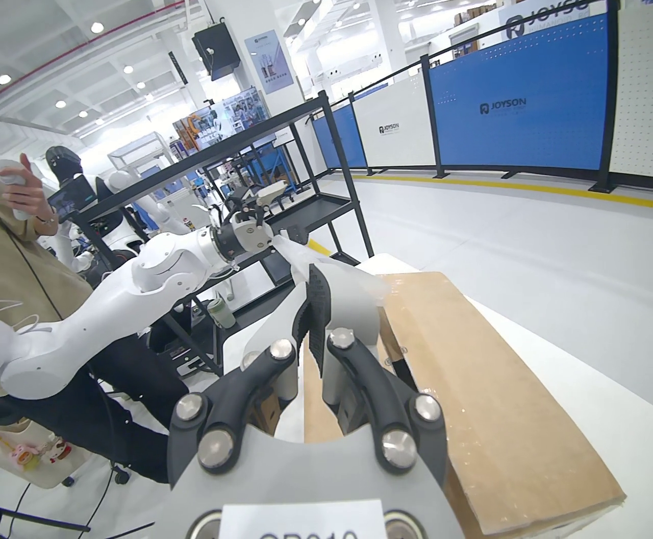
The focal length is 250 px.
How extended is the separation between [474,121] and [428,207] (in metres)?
0.839

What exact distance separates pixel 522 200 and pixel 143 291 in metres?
2.355

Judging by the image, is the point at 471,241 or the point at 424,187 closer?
the point at 471,241

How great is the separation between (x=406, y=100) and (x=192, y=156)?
101.78 inches

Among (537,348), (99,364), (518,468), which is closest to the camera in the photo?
(518,468)

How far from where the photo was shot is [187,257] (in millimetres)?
413

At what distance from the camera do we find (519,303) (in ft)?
3.711

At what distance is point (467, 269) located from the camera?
1432mm

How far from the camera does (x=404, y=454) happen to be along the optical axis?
0.060 m

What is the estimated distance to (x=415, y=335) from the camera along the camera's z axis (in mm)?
312

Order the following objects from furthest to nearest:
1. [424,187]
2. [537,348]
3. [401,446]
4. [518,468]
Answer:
[424,187] → [537,348] → [518,468] → [401,446]

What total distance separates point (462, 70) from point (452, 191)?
98.9 cm

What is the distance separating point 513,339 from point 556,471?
30.8 centimetres

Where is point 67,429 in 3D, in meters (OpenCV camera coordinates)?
(-0.610, 0.383, 0.576)

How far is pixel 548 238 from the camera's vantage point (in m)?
1.375

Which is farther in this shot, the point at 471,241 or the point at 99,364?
the point at 471,241

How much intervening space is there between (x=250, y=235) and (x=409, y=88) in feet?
9.114

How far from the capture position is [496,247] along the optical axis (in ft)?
4.850

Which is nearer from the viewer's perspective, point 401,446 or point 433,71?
point 401,446

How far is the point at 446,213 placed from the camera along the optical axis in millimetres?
2010

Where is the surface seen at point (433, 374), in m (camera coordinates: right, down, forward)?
(0.126, 0.111, 0.264)

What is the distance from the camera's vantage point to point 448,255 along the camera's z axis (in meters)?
1.590

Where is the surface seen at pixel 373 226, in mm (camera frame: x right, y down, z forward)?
(529, -405, 2314)
